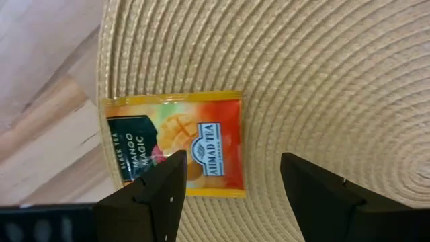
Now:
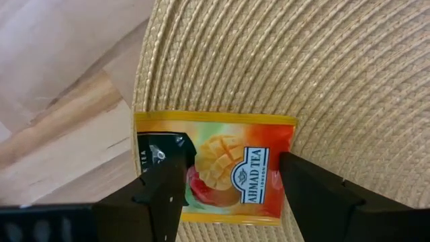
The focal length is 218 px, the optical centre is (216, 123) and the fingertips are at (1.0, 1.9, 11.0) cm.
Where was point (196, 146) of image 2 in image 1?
[156, 126]
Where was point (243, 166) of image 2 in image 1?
[199, 141]
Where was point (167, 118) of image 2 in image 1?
[129, 103]
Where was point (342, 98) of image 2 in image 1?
[277, 78]
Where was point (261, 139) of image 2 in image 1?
[210, 115]
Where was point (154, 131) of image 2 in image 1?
[120, 115]
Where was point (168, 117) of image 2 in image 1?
[130, 103]
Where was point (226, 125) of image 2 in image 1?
[179, 104]
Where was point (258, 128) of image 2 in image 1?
[207, 105]
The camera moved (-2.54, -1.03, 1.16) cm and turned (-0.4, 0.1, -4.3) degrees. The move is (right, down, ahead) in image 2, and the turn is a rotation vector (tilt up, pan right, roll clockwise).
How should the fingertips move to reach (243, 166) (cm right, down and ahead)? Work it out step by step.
Same point in image 1: (199, 141)
Lens distortion: small
Corrected for the turn = (199, 141) rotated by (0.4, -0.1, 4.3) degrees = (197, 138)
Shift in x = 197 - 243 = -46 px
Pixels from centre = 197 - 216 = -19 px
Depth = (focal length * move right - pixels from centre * move ahead) / shift = (218 * (-2.54) - (-19) * 1.16) / (-46) = (-553.72 - (-22.04)) / (-46) = -531.68 / (-46) = 11.6 cm
Right of the camera = (x - centre x) * depth / focal length = (243 - 216) * 11.6 / 218 = 1.4 cm
Down from the camera = (y - centre y) * depth / focal length = (166 - 123) * 11.6 / 218 = 2.3 cm
Offset = (right, down, depth) - fingertips = (1.4, 2.3, 11.6) - (1.0, 1.9, 11.0) = (0.4, 0.4, 0.6) cm
Would the fingertips close on that exact spot? yes
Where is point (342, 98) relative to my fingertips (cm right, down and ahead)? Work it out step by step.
Same point in image 1: (277, 78)
Lens distortion: small
Corrected for the turn = (277, 78) rotated by (0.4, -0.1, 4.3) degrees = (280, 81)
Shift in x = 280 - 342 = -62 px
Pixels from centre = 280 - 216 = 64 px
Depth = (focal length * move right - pixels from centre * move ahead) / shift = (218 * (-2.54) - 64 * 1.16) / (-62) = (-553.72 - 74.24) / (-62) = -627.96 / (-62) = 10.1 cm
Right of the camera = (x - centre x) * depth / focal length = (342 - 216) * 10.1 / 218 = 5.8 cm
Down from the camera = (y - centre y) * depth / focal length = (98 - 123) * 10.1 / 218 = -1.2 cm
Offset = (right, down, depth) - fingertips = (5.8, -1.2, 10.1) - (1.0, 1.9, 11.0) = (4.8, -3.1, -0.9) cm
Would the fingertips close on that exact spot? no
